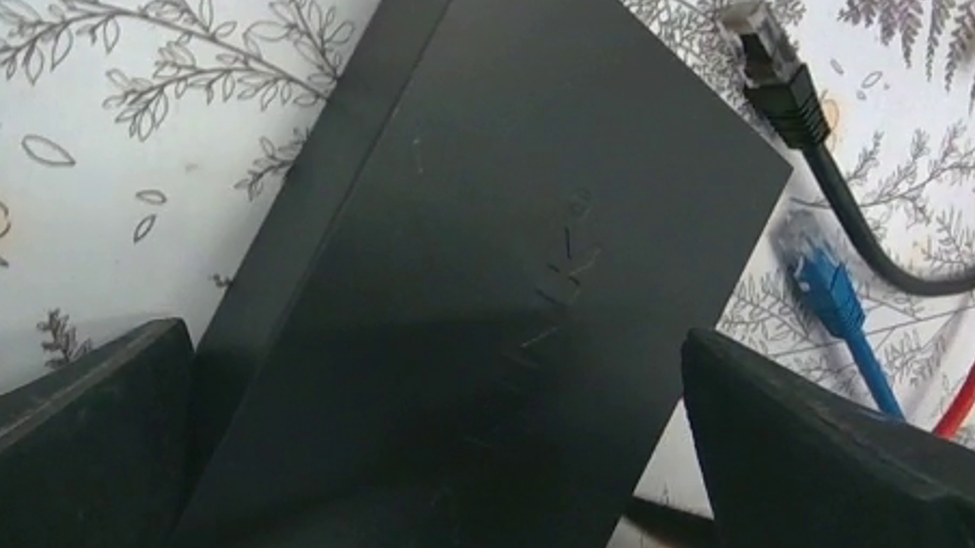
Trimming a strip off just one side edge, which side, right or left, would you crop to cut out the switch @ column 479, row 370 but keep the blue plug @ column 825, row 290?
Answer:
Left
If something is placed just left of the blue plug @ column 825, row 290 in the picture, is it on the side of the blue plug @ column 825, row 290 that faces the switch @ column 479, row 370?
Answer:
Yes
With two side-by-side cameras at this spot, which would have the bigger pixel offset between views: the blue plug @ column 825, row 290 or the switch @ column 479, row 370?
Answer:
The switch
